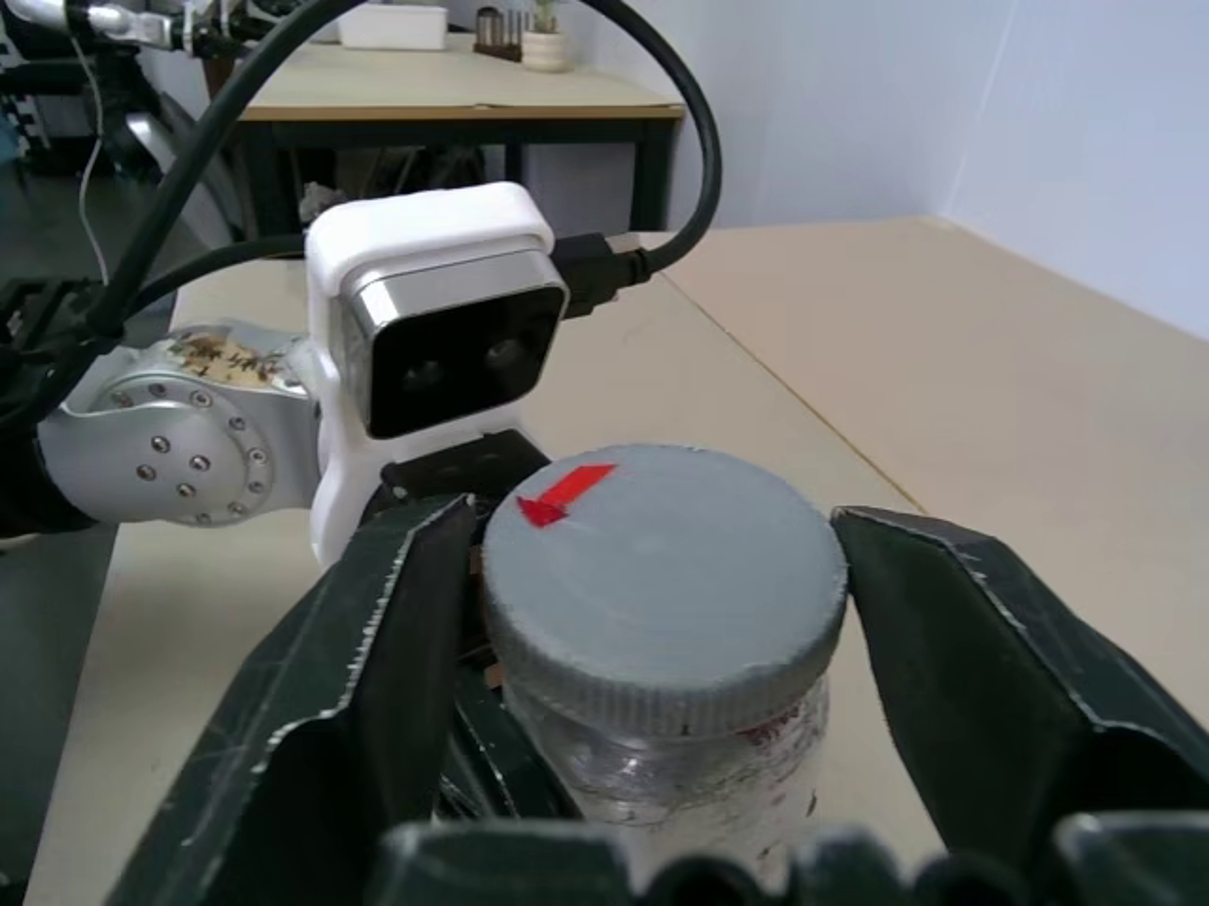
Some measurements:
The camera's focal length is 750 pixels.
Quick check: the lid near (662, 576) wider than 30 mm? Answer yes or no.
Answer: yes
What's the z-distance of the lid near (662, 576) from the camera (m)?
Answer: 0.093 m
